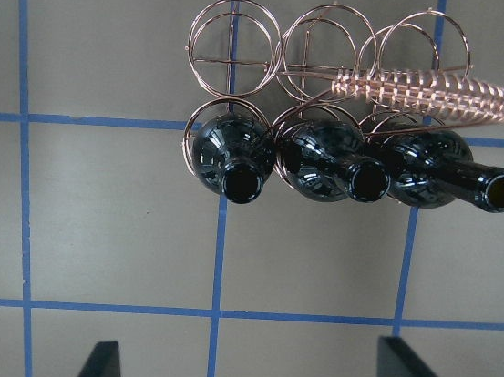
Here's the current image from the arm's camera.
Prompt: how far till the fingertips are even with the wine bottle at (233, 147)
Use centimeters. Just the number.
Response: 18.1

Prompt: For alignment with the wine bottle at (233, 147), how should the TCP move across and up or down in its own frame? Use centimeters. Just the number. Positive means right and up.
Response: (0.3, 7.4)

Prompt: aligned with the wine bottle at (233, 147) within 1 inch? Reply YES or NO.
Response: NO.

